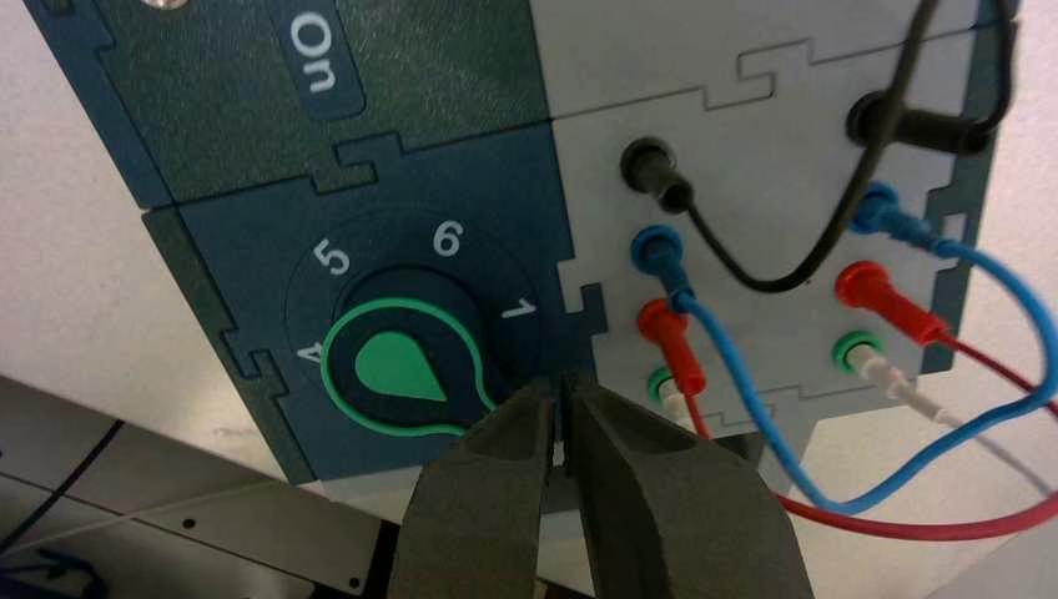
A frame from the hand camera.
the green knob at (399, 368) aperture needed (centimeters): 1.9
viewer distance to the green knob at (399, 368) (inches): 5.3
